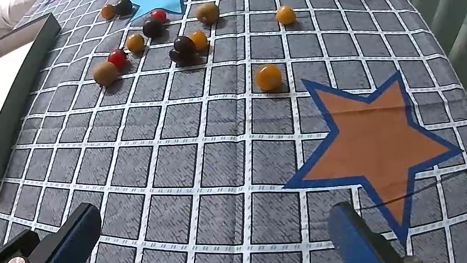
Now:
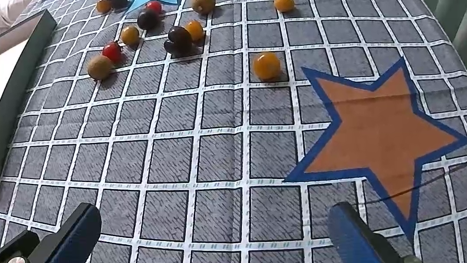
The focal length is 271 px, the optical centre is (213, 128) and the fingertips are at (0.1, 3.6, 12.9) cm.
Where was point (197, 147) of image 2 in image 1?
[201, 154]
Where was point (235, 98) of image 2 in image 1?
[237, 108]
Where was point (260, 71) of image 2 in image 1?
[262, 82]
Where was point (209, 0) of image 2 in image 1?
[213, 11]
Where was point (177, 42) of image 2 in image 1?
[182, 51]
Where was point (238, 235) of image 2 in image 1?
[240, 238]
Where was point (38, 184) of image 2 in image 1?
[42, 186]
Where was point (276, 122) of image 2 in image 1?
[276, 132]
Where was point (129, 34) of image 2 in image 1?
[134, 42]
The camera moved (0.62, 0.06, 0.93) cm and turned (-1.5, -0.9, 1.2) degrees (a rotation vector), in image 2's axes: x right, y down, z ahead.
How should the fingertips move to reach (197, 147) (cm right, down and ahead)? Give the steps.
Match in image 1: (201, 154)
Lens distortion: small
Without the rotation = (201, 154) rotated by (1.5, 0.9, -1.2) degrees = (206, 147)
Shift in x = 206 - 197 = 9 px, too small to triangulate
Estimated depth ≈ 20.4 cm
Right of the camera = (x - centre x) × depth / focal length = (197 - 213) × 20.4 / 271 = -1.2 cm
Down from the camera = (y - centre y) × depth / focal length = (147 - 128) × 20.4 / 271 = 1.4 cm
Offset = (right, down, depth) - fingertips = (-1.2, 1.4, 20.4) - (0.1, 3.6, 12.9) = (-1.3, -2.2, 7.5) cm
Is that point where the fingertips would close? no
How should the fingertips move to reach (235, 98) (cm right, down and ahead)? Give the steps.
Match in image 1: (237, 108)
Lens distortion: small
Without the rotation = (237, 108) rotated by (1.5, 0.9, -1.2) degrees = (241, 100)
Shift in x = 241 - 235 = 6 px, too small to triangulate
Estimated depth ≈ 22.0 cm
Right of the camera = (x - centre x) × depth / focal length = (235 - 213) × 22.0 / 271 = 1.8 cm
Down from the camera = (y - centre y) × depth / focal length = (98 - 128) × 22.0 / 271 = -2.4 cm
Offset = (right, down, depth) - fingertips = (1.8, -2.4, 22.0) - (0.1, 3.6, 12.9) = (1.7, -6.0, 9.1) cm
Is that point where the fingertips would close? no
